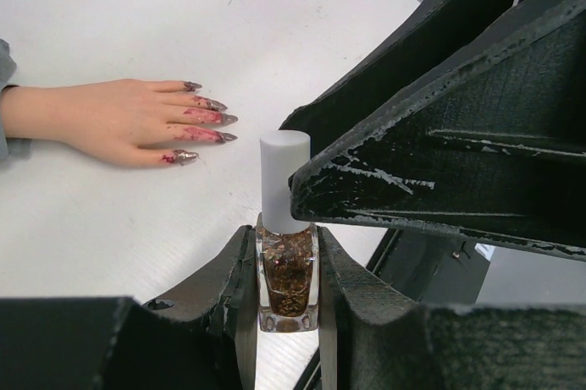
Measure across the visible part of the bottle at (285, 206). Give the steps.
Actual size ~ 6.9 cm
Endpoints: (283, 130), (290, 331)
Size in pixels = sqrt((290 - 283)**2 + (331 - 130)**2) = 201 px
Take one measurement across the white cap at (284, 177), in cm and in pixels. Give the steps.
Actual size ~ 3.2 cm
Endpoints: (284, 130), (284, 233)
Size in pixels = 233 - 130 = 103 px
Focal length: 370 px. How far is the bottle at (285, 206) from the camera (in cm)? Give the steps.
Distance from the camera = focal length * actual size / size in pixels = 370 * 6.9 / 201 = 12.7 cm
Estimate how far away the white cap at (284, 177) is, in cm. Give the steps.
Distance from the camera = focal length * actual size / size in pixels = 370 * 3.2 / 103 = 11.5 cm
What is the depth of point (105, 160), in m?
0.356
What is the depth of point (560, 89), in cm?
8.7
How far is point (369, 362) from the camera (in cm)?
5.1
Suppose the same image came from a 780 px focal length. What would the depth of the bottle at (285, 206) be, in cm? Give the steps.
Distance from the camera = focal length * actual size / size in pixels = 780 * 6.9 / 201 = 26.8 cm
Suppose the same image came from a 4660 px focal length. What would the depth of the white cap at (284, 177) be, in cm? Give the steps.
Distance from the camera = focal length * actual size / size in pixels = 4660 * 3.2 / 103 = 144.8 cm
